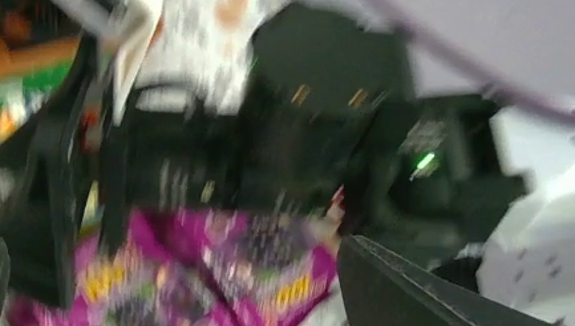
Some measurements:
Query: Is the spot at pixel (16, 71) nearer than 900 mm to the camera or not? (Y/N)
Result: Y
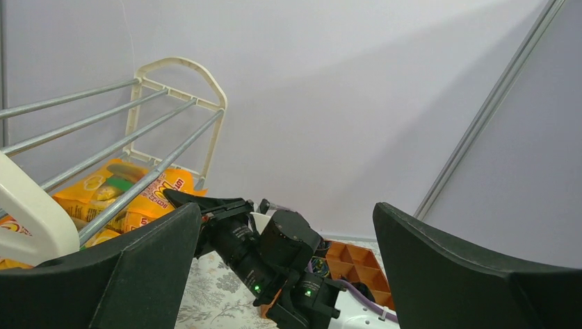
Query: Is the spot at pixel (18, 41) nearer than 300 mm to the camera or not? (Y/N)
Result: N
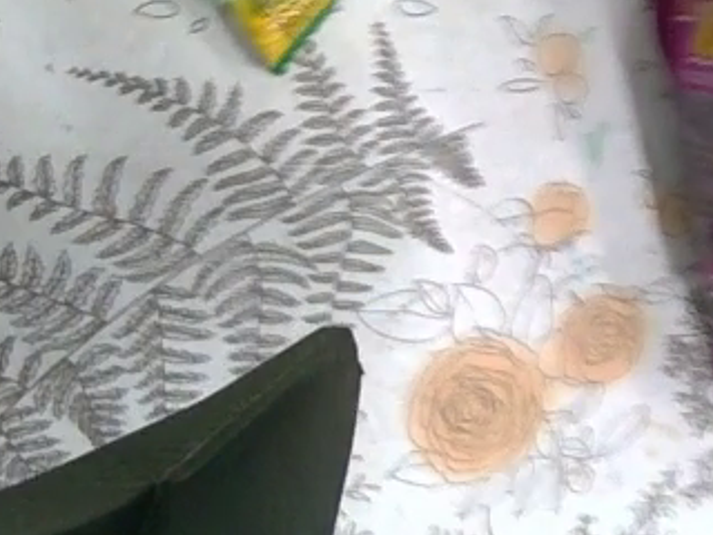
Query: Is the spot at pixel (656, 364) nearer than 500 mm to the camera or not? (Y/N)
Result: Y
